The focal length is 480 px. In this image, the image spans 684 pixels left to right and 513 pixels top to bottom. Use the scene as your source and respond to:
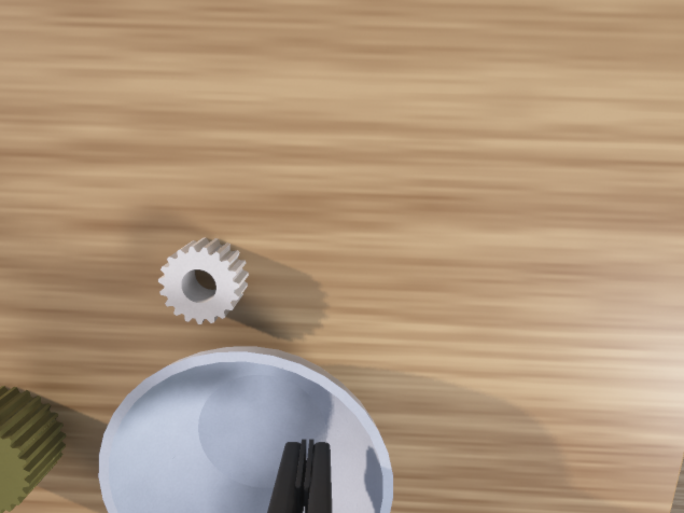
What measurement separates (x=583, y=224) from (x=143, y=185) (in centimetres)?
14.0

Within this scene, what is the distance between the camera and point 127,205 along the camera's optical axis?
0.512ft

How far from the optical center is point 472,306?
16.1 cm

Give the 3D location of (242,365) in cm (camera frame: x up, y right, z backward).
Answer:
(-3.6, -3.3, -16.1)

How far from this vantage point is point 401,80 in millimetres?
144

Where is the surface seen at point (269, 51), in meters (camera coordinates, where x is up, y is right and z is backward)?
(0.061, -0.021, -0.143)

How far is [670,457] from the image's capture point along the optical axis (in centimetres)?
17.3

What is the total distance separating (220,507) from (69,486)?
0.062 m

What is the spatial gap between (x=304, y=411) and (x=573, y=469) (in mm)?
101

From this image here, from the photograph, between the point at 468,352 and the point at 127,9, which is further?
the point at 468,352

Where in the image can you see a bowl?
(237, 437)

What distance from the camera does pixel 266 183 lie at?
0.501 feet

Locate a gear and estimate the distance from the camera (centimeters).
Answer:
[195,293], 15.5 centimeters

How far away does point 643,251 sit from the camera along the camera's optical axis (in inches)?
6.08

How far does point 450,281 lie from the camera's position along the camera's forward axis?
15.9 cm

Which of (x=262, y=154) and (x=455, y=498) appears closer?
(x=262, y=154)

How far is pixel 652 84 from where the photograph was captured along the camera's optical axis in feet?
0.465

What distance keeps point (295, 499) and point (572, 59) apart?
0.145 metres
